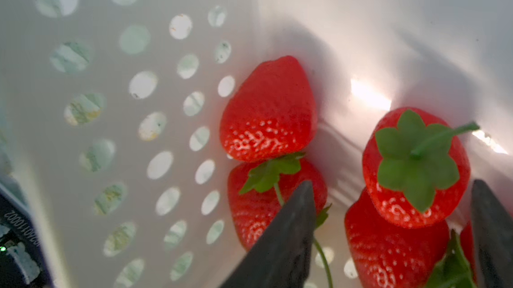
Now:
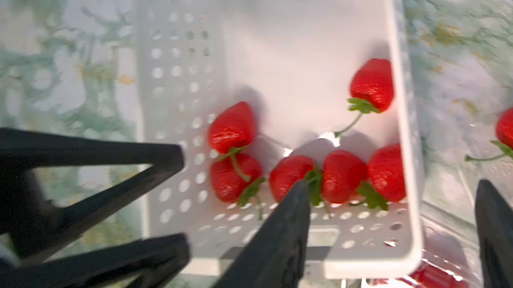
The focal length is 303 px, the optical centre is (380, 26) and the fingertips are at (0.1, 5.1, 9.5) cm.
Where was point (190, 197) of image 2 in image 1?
[190, 235]
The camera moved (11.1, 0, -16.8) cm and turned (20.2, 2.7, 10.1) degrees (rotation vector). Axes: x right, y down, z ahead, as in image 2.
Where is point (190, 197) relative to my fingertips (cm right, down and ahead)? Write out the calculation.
In image 1: (190, 235)
Lens distortion: small
With the camera's turn undone = (190, 235) rotated by (-20.2, -2.7, -10.1) degrees = (145, 528)
Disparity in y = 528 - 197 = 331 px
Pixels from centre = 528 - 26 = 502 px
Depth = (focal length * move down - pixels from centre * move ahead) / disparity = (303 * 0 - 502 * (-16.8)) / 331 = (0 - (-8433.6)) / 331 = 8433.6 / 331 = 25.5 cm
Right of the camera ~ -16.2 cm
Down from the camera ~ 13.5 cm
Offset = (right, down, depth) - fingertips = (-16.2, 13.5, 25.5) - (0.1, 5.1, 9.5) = (-16.3, 8.4, 16.0) cm
Would the fingertips close on that exact spot? no
